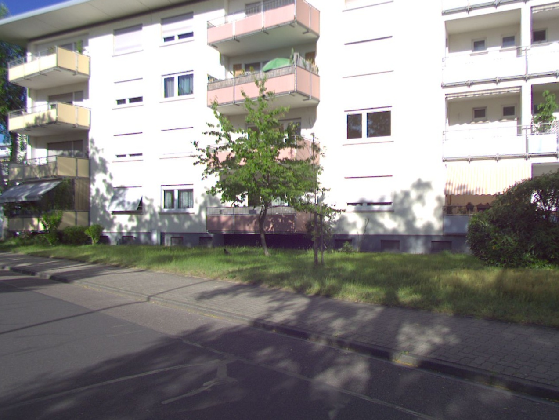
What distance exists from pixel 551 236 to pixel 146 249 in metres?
14.8

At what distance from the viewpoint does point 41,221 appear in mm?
22723

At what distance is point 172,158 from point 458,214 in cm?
1376

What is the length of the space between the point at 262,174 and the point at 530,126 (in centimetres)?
960

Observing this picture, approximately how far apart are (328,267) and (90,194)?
18.1m

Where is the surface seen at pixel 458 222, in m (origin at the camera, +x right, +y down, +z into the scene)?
(6.68, 0.46, 15.82)

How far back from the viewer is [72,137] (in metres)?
26.3

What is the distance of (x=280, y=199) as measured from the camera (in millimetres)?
13887

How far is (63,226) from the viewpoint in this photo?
78.5ft

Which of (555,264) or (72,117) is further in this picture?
(72,117)

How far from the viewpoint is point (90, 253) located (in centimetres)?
1861

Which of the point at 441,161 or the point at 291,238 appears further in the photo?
the point at 291,238

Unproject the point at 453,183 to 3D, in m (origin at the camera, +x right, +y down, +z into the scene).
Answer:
(6.31, -0.94, 15.34)

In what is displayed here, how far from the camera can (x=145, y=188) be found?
23185mm

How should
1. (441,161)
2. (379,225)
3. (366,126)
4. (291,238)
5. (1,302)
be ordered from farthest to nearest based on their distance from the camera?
1. (366,126)
2. (291,238)
3. (379,225)
4. (441,161)
5. (1,302)

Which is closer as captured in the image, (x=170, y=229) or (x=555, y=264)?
(x=555, y=264)

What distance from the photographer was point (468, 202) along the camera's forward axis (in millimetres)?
17207

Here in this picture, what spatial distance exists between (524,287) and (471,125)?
39.1ft

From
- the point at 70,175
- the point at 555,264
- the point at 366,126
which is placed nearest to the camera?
the point at 555,264

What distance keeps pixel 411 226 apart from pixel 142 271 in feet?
32.5

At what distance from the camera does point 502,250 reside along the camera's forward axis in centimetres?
1056

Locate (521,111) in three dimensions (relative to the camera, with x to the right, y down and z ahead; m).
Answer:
(9.42, -3.71, 16.32)

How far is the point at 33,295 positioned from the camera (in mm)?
9574
